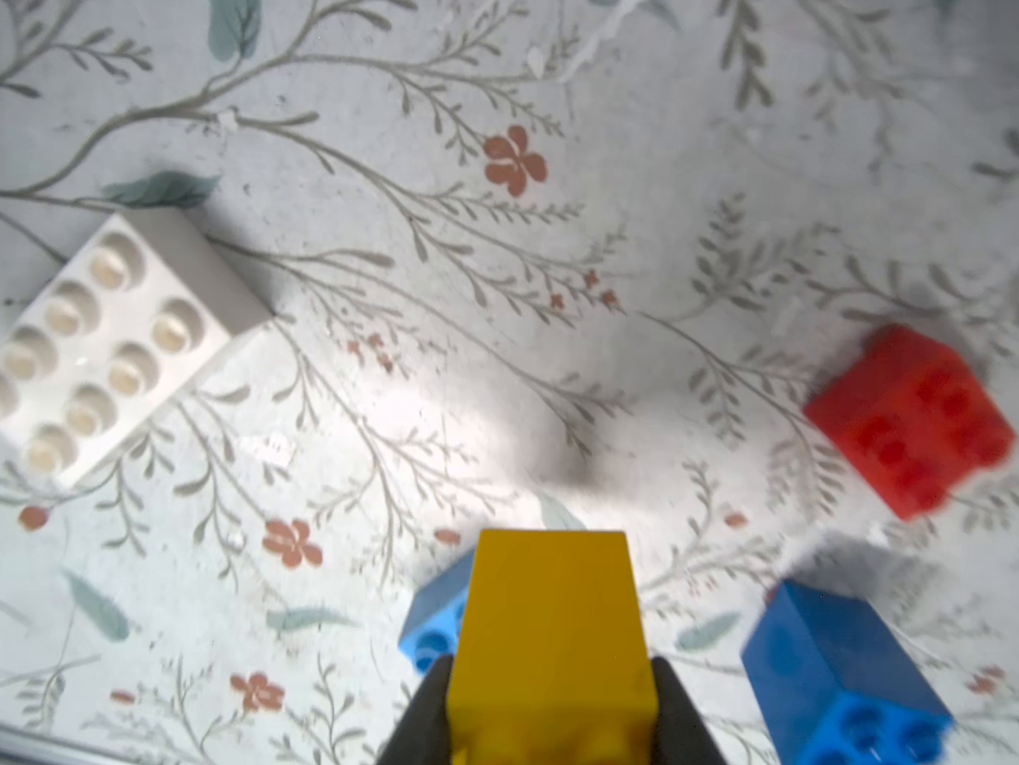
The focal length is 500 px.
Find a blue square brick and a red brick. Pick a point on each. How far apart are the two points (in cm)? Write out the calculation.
Blue square brick: at (843, 689), depth: about 12.7 cm
Red brick: at (911, 422), depth: about 11.9 cm
Offset in the image plane: about 6.4 cm
Depth offset = 12.7 - 11.9 = 0.8 cm
Distance = sqrt(offset in the image plane^2 + depth offset^2) = sqrt(6.4^2 + 0.8^2) = 6.4 cm
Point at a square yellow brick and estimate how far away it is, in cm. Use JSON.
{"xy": [553, 657], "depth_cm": 8.1}
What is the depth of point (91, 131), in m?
0.12
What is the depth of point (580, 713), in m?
0.07
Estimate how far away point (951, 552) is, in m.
0.15
